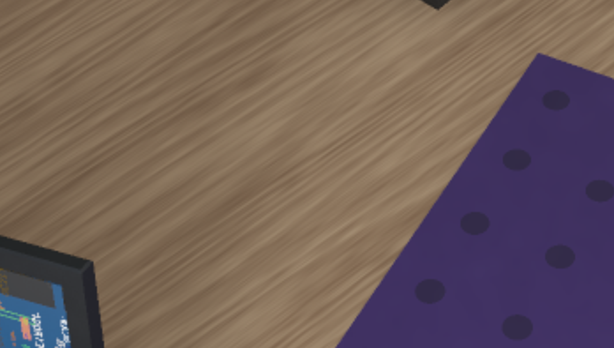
depth at the spot at pixel (140, 237) (meters): 0.774
viewer distance to the spot at pixel (272, 288) (meters): 0.741
depth at the spot at pixel (253, 195) (meters): 0.785
the spot at pixel (521, 315) → the spot at pixel (272, 288) length (meters): 0.131
range to the spot at pixel (613, 207) (meters): 0.749
